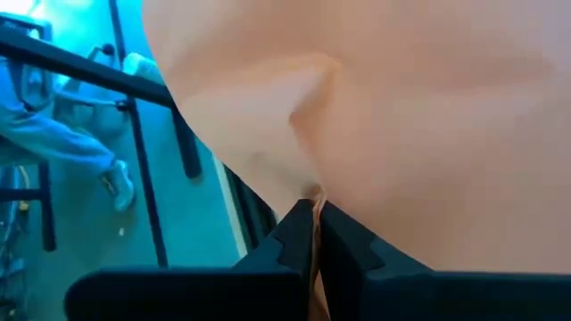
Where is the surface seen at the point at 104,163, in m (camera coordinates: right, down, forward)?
(-0.904, 0.000, 1.415)

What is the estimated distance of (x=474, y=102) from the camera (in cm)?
15.8

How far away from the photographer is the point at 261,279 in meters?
0.03

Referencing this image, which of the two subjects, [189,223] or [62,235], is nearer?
[189,223]

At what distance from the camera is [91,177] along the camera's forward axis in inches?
59.01

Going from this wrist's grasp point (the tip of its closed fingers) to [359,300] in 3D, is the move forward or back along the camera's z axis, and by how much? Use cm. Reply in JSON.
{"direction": "back", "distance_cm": 5.0}

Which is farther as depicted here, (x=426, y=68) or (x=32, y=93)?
(x=32, y=93)

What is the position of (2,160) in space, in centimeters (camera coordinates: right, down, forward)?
(-133.3, -1.6, 133.4)

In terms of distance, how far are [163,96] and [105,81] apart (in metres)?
0.22

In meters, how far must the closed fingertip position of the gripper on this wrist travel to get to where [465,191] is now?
0.10

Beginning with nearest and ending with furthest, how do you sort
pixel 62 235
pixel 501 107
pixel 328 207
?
1. pixel 328 207
2. pixel 501 107
3. pixel 62 235

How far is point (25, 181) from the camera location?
1888 mm

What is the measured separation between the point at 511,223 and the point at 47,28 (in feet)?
6.24

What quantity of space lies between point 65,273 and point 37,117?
3.351 feet

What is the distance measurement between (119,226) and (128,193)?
0.21 metres

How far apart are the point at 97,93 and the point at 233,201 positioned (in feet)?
5.69

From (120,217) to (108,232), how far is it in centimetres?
13.7

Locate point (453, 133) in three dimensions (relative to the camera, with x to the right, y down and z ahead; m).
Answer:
(0.089, -0.016, 0.155)

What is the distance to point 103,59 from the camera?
5.087 feet

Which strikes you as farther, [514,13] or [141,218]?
[141,218]

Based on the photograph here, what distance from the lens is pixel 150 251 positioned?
1.39 m

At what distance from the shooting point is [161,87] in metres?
1.23

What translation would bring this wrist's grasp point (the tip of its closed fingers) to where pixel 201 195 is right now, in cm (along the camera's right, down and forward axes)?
(-39.0, 12.2, 115.2)

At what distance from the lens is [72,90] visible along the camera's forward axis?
59.04 inches

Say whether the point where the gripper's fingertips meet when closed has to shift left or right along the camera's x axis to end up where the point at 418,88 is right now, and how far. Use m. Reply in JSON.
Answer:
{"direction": "right", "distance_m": 0.064}

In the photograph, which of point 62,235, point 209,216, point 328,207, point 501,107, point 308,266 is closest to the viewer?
point 308,266

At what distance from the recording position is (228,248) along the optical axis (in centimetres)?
117.4
